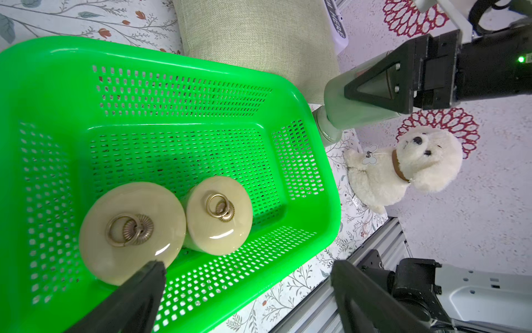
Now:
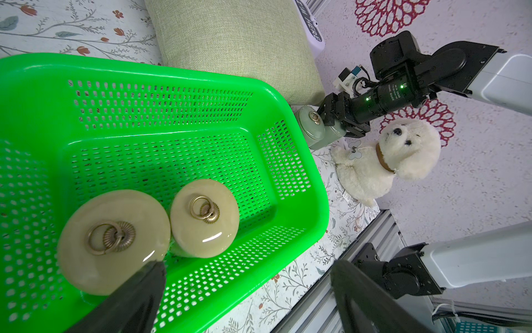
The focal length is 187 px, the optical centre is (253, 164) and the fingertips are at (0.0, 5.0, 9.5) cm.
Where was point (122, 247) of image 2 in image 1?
[140, 241]
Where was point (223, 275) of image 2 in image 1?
[233, 273]
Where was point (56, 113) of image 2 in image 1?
[78, 97]
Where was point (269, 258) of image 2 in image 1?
[279, 260]
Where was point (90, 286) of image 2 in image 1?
[105, 274]
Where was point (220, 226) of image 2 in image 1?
[234, 225]
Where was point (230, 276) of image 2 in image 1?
[240, 274]
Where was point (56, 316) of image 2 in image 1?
[74, 299]
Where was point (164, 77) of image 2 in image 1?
[186, 68]
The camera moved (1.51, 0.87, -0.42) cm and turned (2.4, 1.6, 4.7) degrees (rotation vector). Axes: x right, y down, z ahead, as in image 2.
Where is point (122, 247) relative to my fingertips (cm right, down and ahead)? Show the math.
Match in image 1: (140, 241)
Lens distortion: small
Corrected for the turn = (140, 241) rotated by (-2.4, -1.6, -4.7) degrees = (138, 261)
Shift in x = 138 - 122 = 16 px
Pixels from centre = 138 - 253 = -115 px
Depth = (focal length * move right - pixels from centre * move ahead) / shift = (187 * 1.51 - (-115) * (-0.42)) / 16 = (282.37 - 48.3) / 16 = 234.07 / 16 = 14.6 cm
Right of the camera: about -10.3 cm
Down from the camera: about 6.1 cm
Offset = (right, down, depth) - fingertips = (-10.3, 6.1, 14.6) - (0.0, 5.0, 9.5) = (-10.3, 1.1, 5.1) cm
Between the fingers? no
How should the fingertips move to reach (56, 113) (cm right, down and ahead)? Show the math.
Match in image 1: (78, 97)
Lens distortion: small
Corrected for the turn = (78, 97) rotated by (-2.4, -1.6, -4.7) degrees = (66, 119)
Shift in x = 66 - 56 = 10 px
Pixels from centre = 66 - 253 = -187 px
Depth = (focal length * move right - pixels from centre * move ahead) / shift = (187 * 1.51 - (-187) * (-0.42)) / 10 = (282.37 - 78.54) / 10 = 203.83 / 10 = 20.4 cm
Right of the camera: about -21.6 cm
Down from the camera: about -5.3 cm
Offset = (right, down, depth) - fingertips = (-21.6, -5.3, 20.4) - (0.0, 5.0, 9.5) = (-21.6, -10.3, 10.9) cm
Between the fingers? no
